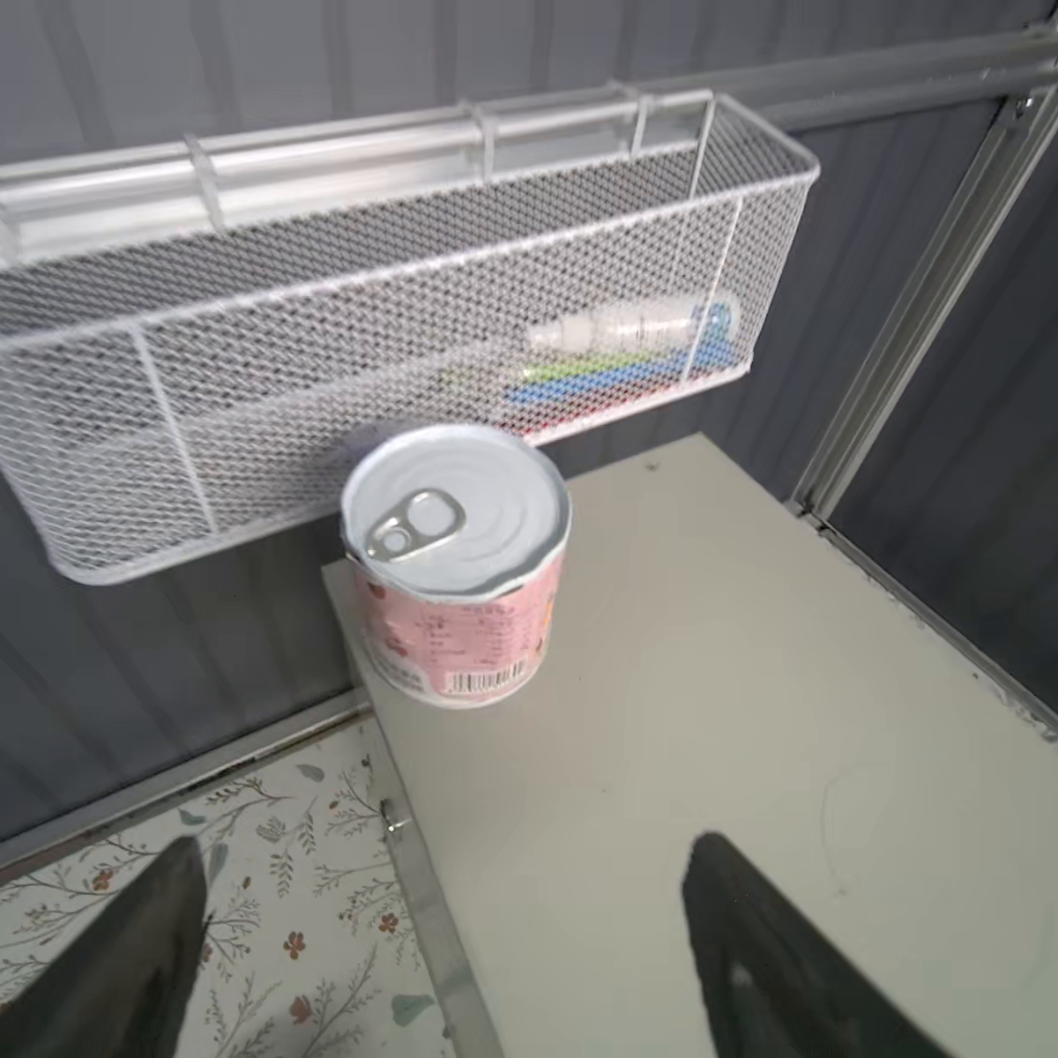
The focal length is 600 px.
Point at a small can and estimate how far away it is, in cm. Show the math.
Location: (458, 509)
Edges: (354, 566), (561, 566)
Size in the image = 561 - 354 = 207 px
Actual size ≈ 6.3 cm
Depth = focal length · actual size / size in the image = 600 · 6.3 / 207 = 18.3 cm
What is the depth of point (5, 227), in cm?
24.6
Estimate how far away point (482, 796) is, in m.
0.194
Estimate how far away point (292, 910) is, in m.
0.483
